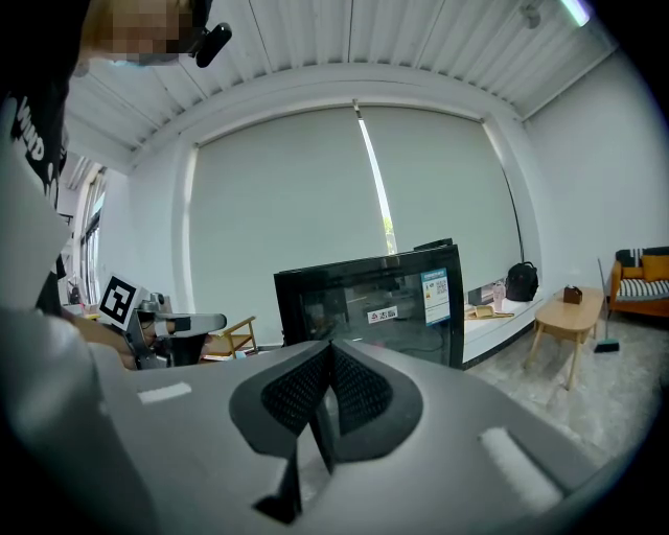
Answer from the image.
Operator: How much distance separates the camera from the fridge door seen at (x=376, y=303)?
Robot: 0.280 m
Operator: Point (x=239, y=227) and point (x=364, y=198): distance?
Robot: 1.036 m
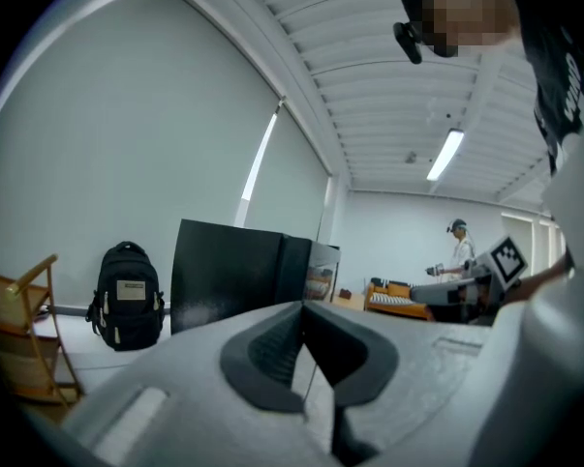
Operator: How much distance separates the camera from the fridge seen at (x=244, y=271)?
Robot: 0.229 m
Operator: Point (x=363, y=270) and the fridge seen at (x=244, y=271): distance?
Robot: 3.295 m
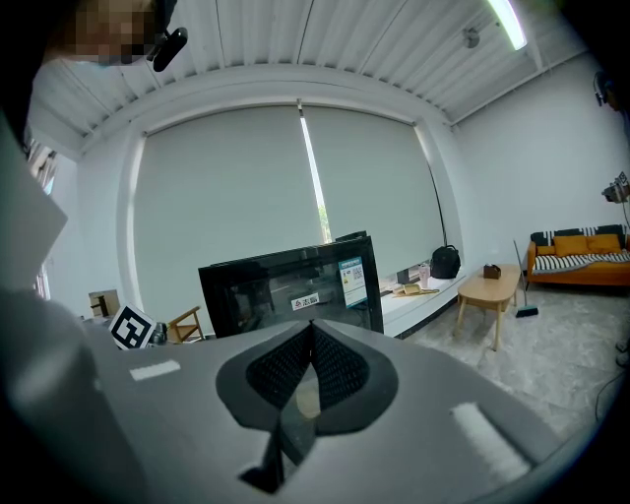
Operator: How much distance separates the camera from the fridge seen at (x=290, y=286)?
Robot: 0.298 m
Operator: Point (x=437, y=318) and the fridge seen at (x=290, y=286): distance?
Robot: 1.978 m
